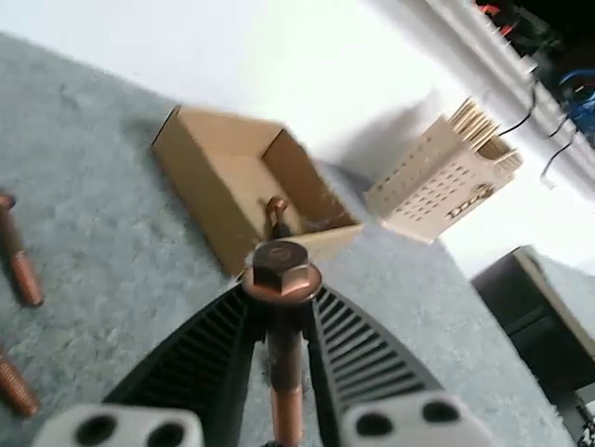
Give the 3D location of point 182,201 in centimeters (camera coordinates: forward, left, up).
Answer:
(36.5, 10.0, 1.8)

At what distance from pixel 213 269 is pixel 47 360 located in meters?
0.138

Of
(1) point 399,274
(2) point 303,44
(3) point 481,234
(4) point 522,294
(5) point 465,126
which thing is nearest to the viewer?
(2) point 303,44

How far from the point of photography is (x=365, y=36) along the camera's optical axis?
50.2 cm

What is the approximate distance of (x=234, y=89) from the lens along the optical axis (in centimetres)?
49.4

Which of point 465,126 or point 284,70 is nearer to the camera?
point 284,70

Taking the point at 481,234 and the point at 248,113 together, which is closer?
the point at 248,113

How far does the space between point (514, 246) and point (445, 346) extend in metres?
0.708

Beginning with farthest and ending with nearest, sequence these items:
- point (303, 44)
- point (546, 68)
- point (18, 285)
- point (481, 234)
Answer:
1. point (481, 234)
2. point (546, 68)
3. point (303, 44)
4. point (18, 285)

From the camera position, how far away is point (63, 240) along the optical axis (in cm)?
26.5

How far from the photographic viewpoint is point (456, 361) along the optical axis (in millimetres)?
486

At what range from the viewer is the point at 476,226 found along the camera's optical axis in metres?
0.931

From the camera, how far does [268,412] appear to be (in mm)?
273

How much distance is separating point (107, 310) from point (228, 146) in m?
0.239

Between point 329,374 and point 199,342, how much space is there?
3.1 centimetres

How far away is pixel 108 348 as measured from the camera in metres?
0.236

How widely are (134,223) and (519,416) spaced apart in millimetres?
480

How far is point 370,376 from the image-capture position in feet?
0.291

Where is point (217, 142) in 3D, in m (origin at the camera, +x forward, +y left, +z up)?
(0.430, 0.083, 0.081)

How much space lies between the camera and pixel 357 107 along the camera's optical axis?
578 mm

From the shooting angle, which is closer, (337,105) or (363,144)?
(337,105)

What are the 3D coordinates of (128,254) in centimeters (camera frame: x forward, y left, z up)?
(29.0, 11.7, -2.2)

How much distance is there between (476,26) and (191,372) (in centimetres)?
57.1
